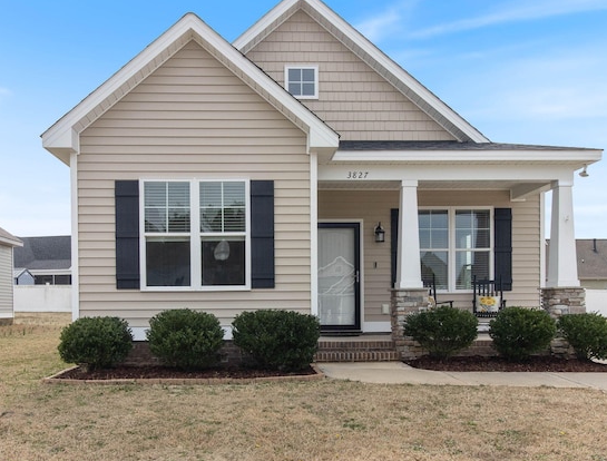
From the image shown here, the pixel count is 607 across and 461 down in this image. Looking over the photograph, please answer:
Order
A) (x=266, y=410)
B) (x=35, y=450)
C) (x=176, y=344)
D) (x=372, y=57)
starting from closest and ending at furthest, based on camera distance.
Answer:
(x=35, y=450) < (x=266, y=410) < (x=176, y=344) < (x=372, y=57)

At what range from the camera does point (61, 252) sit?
1720 inches

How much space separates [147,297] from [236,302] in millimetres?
1280

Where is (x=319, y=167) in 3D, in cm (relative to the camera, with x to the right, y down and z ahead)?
(25, -100, 912)

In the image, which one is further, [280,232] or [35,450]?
[280,232]

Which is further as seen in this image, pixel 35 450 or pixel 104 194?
pixel 104 194

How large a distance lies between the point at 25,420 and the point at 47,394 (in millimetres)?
1260

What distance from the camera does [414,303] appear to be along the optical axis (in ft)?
29.3

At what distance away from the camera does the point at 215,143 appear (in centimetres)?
847

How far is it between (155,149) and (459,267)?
592 cm

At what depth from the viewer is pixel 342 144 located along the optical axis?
983 centimetres

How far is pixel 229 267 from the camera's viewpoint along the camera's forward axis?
8468 mm

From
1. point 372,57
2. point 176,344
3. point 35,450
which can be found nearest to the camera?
point 35,450

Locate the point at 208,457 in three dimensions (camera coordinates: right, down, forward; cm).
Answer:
(-72, 172, 443)

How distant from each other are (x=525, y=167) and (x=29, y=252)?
42028mm

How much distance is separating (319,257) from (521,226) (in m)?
3.88

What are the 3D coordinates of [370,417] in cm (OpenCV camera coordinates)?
(64, 178, 549)

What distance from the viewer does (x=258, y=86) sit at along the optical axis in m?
8.30

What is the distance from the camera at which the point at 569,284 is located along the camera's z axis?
9.04 metres

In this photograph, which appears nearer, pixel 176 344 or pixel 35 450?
pixel 35 450

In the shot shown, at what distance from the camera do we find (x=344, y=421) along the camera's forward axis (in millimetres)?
5345

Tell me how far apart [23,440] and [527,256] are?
29.2ft

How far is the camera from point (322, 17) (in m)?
10.6
